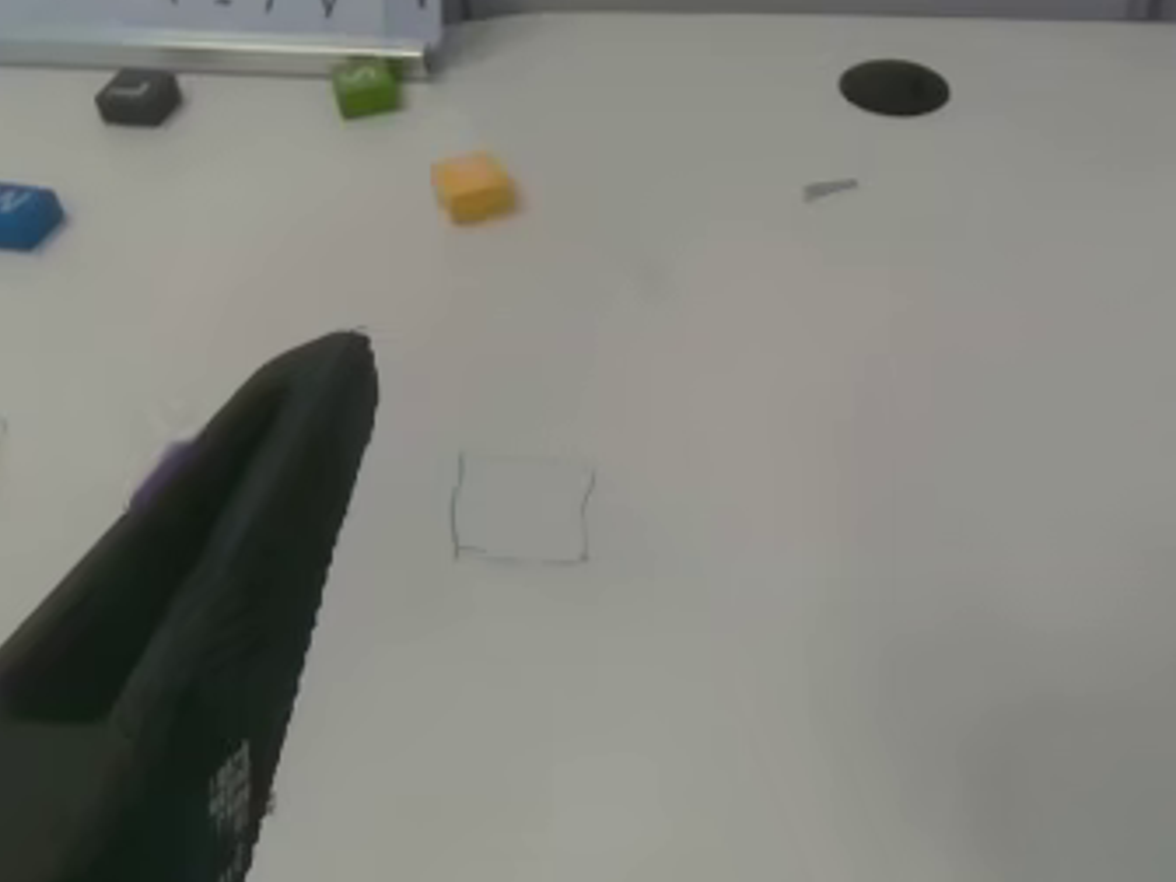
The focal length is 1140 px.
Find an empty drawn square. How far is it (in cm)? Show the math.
Location: (523, 502)
Opposite edges: (452, 506), (585, 513)
Span in pixels = sqrt((585 - 452)^2 + (513 - 506)^2) = 133 px
Physical span: about 4.8 cm
Distance = focal length * physical span / span in pixels = 1140 * 4.8 / 133 = 41.1 cm
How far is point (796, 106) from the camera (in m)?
0.595
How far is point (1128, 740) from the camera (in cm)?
34.2
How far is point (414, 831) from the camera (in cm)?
32.0
